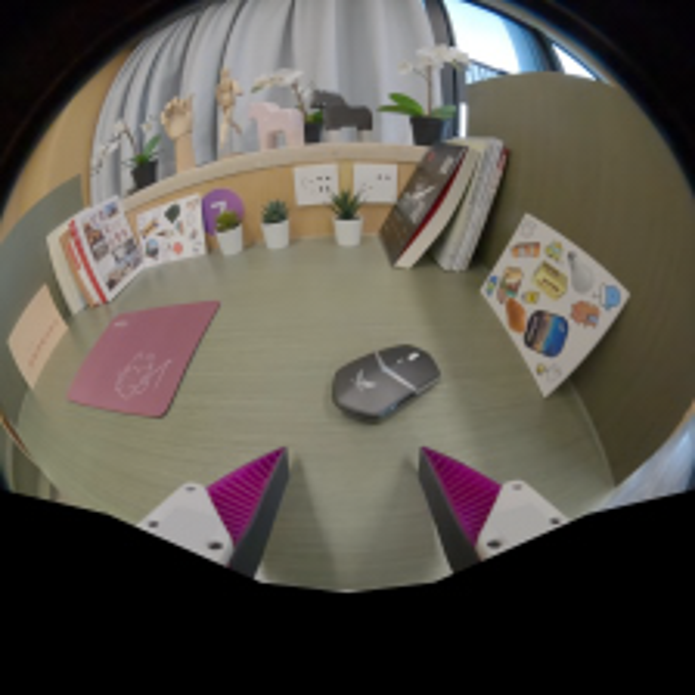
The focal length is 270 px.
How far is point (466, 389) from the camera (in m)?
0.25
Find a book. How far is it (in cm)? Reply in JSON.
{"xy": [439, 184], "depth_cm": 35.2}
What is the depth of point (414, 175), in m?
0.46
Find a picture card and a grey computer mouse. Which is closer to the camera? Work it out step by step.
Picture card: pixel (547, 296), depth: about 24.9 cm
Grey computer mouse: pixel (373, 386), depth: about 21.9 cm
Comparison: 21.9 < 24.9
Closer: grey computer mouse
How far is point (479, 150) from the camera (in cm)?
29.2
